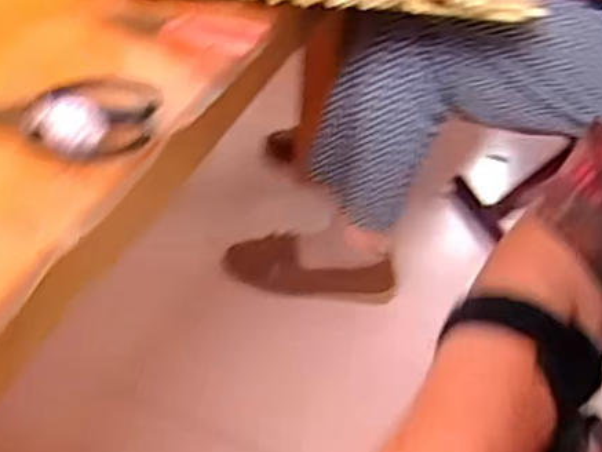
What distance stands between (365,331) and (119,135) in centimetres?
61.7

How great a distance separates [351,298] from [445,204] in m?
0.239

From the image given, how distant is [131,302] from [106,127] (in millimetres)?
506

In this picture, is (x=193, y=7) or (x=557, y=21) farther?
(x=557, y=21)

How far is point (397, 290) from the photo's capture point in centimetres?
110.7

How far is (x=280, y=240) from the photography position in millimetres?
1092

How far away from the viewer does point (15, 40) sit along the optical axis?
670mm

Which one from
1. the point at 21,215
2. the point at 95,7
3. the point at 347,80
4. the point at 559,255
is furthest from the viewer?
the point at 347,80

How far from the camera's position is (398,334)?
109.5 centimetres

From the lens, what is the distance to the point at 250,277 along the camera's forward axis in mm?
1093

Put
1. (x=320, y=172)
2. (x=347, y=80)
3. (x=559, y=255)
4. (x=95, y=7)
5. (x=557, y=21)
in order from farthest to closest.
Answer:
(x=320, y=172) > (x=347, y=80) > (x=557, y=21) > (x=95, y=7) > (x=559, y=255)

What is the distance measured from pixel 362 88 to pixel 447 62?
10.0 cm

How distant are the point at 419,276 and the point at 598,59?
0.386 meters

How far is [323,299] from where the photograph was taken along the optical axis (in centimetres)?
109.9

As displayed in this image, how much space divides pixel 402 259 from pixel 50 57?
61.0 cm

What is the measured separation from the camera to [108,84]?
0.607 metres

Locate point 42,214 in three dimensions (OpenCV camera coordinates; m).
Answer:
(-0.168, -0.008, 0.507)

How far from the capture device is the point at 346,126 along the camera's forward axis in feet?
3.136

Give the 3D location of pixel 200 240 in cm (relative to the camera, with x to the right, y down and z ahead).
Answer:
(-15.5, 2.1, 122.3)

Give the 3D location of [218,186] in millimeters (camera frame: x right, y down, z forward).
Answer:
(-134, -64, 1276)

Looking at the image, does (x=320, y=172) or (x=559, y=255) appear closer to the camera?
(x=559, y=255)

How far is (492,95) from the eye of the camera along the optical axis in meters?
0.893
